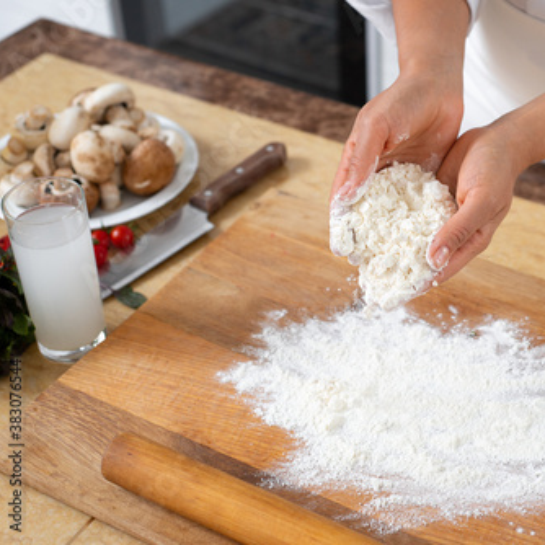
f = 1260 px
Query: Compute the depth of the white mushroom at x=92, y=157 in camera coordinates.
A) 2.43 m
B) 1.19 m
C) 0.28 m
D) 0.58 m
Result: B
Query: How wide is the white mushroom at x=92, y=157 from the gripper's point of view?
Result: 0.04 m
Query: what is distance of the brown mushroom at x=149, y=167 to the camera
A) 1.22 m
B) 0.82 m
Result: A
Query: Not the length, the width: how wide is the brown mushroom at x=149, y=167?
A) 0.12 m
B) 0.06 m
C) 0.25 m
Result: B
